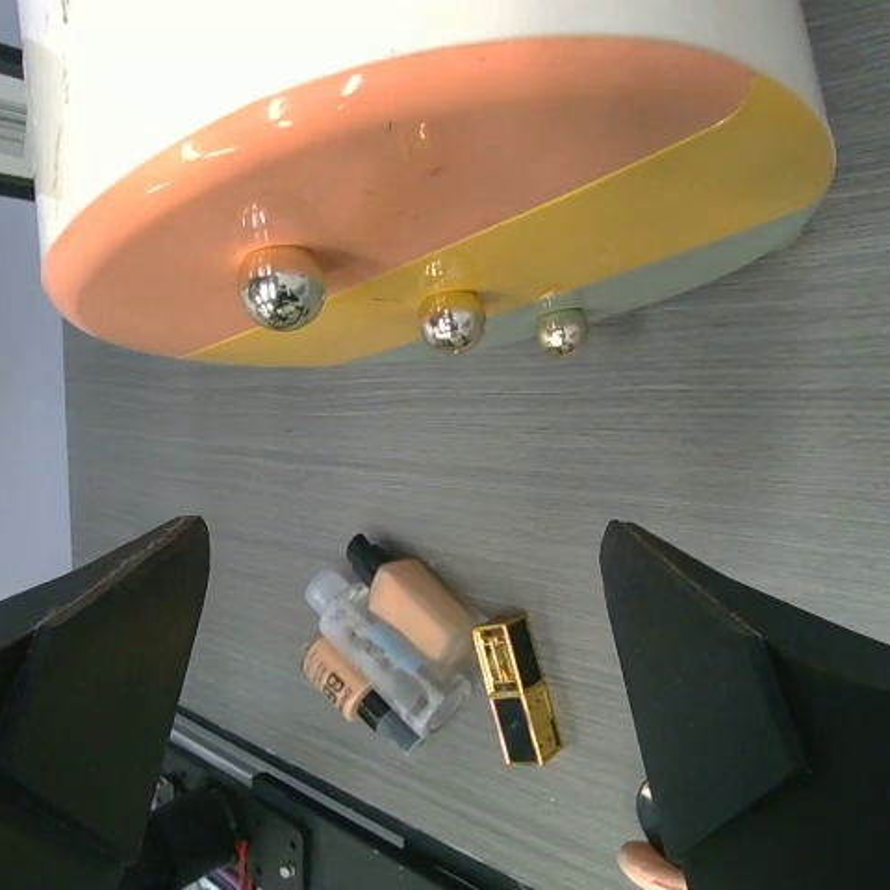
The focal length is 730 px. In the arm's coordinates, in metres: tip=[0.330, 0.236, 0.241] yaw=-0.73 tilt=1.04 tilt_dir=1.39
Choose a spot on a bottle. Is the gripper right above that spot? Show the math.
Bottle: pixel (419, 607)
Going straight down, the gripper lands at: (742, 469)
Offset right in the picture ≈ -0.160 m
Offset up in the picture ≈ -0.085 m
Picture right, in the arm's axes = (cos(yaw), sin(yaw)) = (cos(-0.73), sin(-0.73)) = (0.745, -0.667)
Picture up, in the arm's axes = (-sin(yaw), cos(yaw)) = (0.667, 0.745)
Move = offset right · picture right + offset up · picture up = -0.160 · (0.745, -0.667) + (-0.085) · (0.667, 0.745) = (-0.176, 0.043) m
New position = tip + move = (0.330, 0.236) + (-0.176, 0.043) = (0.154, 0.279) m
Length of the move = √((-0.176)² + 0.043²) = 0.181 m
Lined up (within 0.02 m)? 0.181 ≥ 0.02, so no
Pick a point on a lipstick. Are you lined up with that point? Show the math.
Lipstick: pixel (516, 688)
Going straight down, the gripper lands at: (742, 469)
Offset right in the picture ≈ -0.103 m
Offset up in the picture ≈ -0.119 m
Picture right, in the arm's axes = (cos(yaw), sin(yaw)) = (cos(-0.73), sin(-0.73)) = (0.745, -0.667)
Picture up, in the arm's axes = (-sin(yaw), cos(yaw)) = (0.667, 0.745)
Move = offset right · picture right + offset up · picture up = -0.103 · (0.745, -0.667) + (-0.119) · (0.667, 0.745) = (-0.156, -0.020) m
New position = tip + move = (0.330, 0.236) + (-0.156, -0.020) = (0.174, 0.216) m
Length of the move = √((-0.156)² + (-0.020)²) = 0.157 m
Lined up (within 0.02 m)? 0.157 ≥ 0.02, so no
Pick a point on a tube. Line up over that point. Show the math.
Tube: pixel (373, 649)
Going straight down, the gripper lands at: (742, 469)
Offset right in the picture ≈ -0.189 m
Offset up in the picture ≈ -0.114 m
Picture right, in the arm's axes = (cos(yaw), sin(yaw)) = (cos(-0.73), sin(-0.73)) = (0.745, -0.667)
Picture up, in the arm's axes = (-sin(yaw), cos(yaw)) = (0.667, 0.745)
Move = offset right · picture right + offset up · picture up = -0.189 · (0.745, -0.667) + (-0.114) · (0.667, 0.745) = (-0.217, 0.041) m
New position = tip + move = (0.330, 0.236) + (-0.217, 0.041) = (0.113, 0.277) m
Length of the move = √((-0.217)² + 0.041²) = 0.221 m
Lined up already (within 0.02 m)? 0.221 ≥ 0.02, so no
